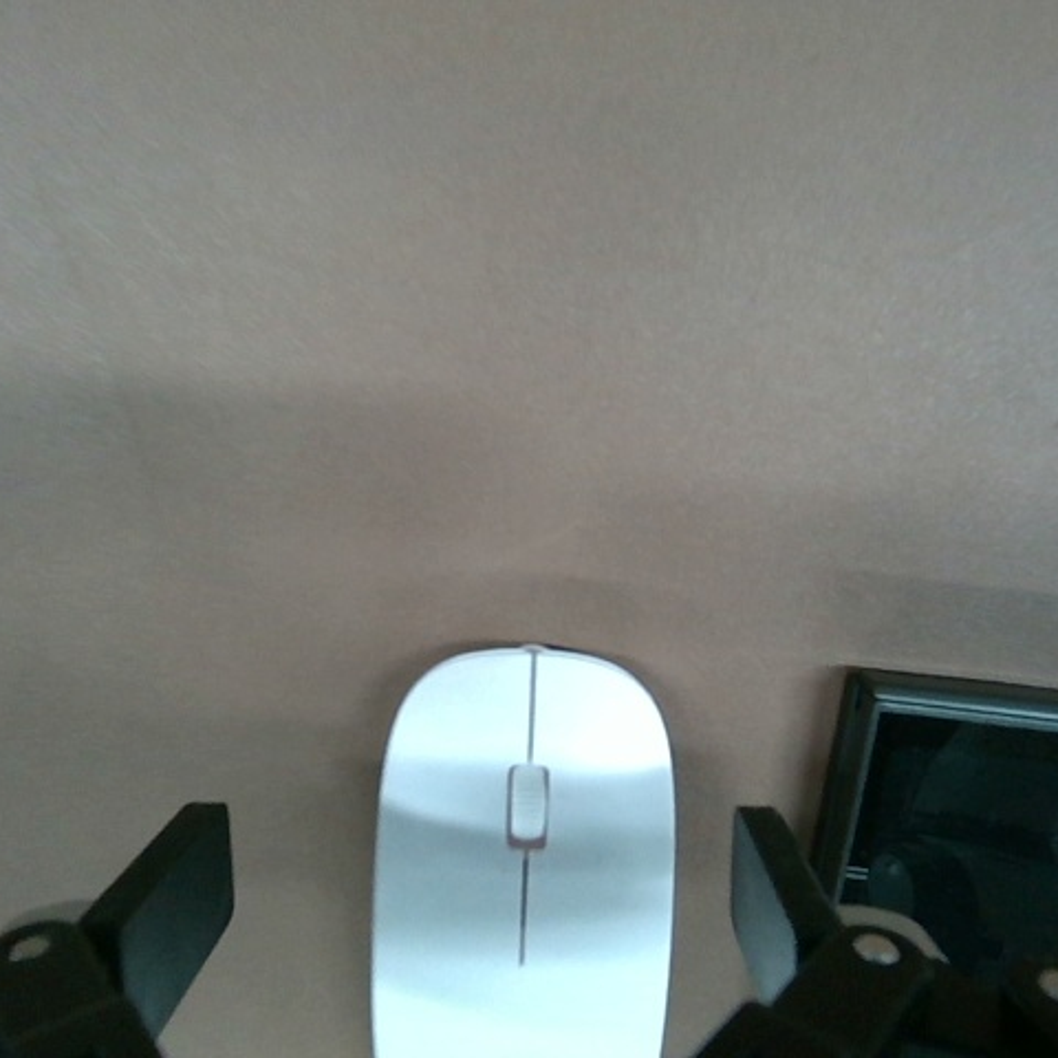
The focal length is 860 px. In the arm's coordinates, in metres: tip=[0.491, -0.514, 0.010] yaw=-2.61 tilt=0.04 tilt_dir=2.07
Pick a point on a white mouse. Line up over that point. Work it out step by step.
White mouse: pixel (521, 865)
Spot straight below the gripper: (482, 861)
Gap right in the image ≈ 0.008 m
Gap up in the image ≈ 0.003 m
Image right, in the arm's axes = (cos(yaw), sin(yaw)) = (cos(-2.61), sin(-2.61)) = (-0.862, -0.507)
Image up, in the arm's axes = (-sin(yaw), cos(yaw)) = (0.507, -0.862)
Move = gap right × image right + gap up × image up = 0.008 × (-0.862, -0.507) + 0.003 × (0.507, -0.862) = (-0.005, -0.007) m
New position = tip + move = (0.491, -0.514) + (-0.005, -0.007) = (0.486, -0.521) m
Length of the move = √((-0.005)² + (-0.007)²) = 0.009 m
Lined up to begin with (within 0.02 m)? 0.009 < 0.02, so yes
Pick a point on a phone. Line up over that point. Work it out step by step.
Phone: pixel (1023, 829)
Spot straight below the gripper: (482, 861)
Gap right in the image ≈ 0.106 m
Gap up in the image ≈ 0.003 m
Image right, in the arm's axes = (cos(yaw), sin(yaw)) = (cos(-2.61), sin(-2.61)) = (-0.862, -0.507)
Image up, in the arm's axes = (-sin(yaw), cos(yaw)) = (0.507, -0.862)
Move = gap right × image right + gap up × image up = 0.106 × (-0.862, -0.507) + 0.003 × (0.507, -0.862) = (-0.090, -0.056) m
New position = tip + move = (0.491, -0.514) + (-0.090, -0.056) = (0.401, -0.570) m
Length of the move = √((-0.090)² + (-0.056)²) = 0.106 m
Lined up to begin with (within 0.02 m)? 0.106 ≥ 0.02, so no
